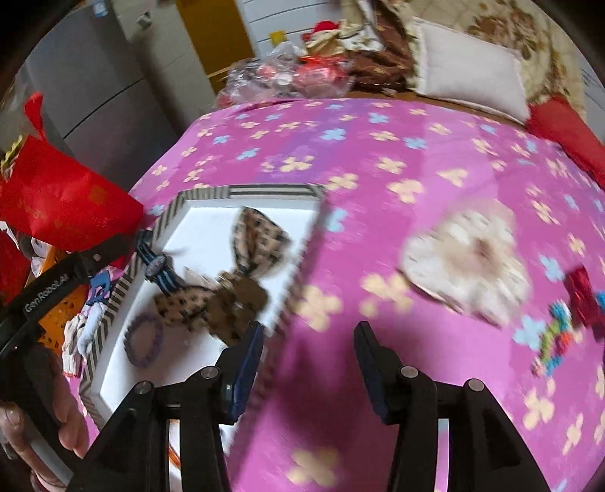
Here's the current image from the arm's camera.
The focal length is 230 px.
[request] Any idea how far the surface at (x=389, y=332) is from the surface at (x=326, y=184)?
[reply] Estimated: 19.4 cm.
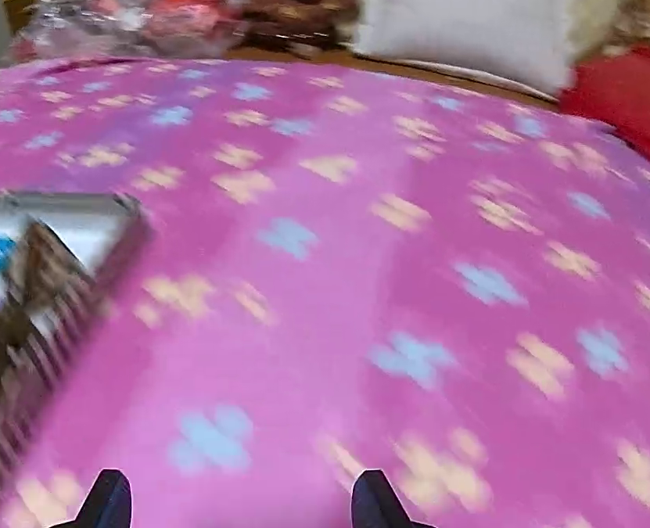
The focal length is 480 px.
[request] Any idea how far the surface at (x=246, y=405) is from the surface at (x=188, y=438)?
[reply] Estimated: 3.5 cm.
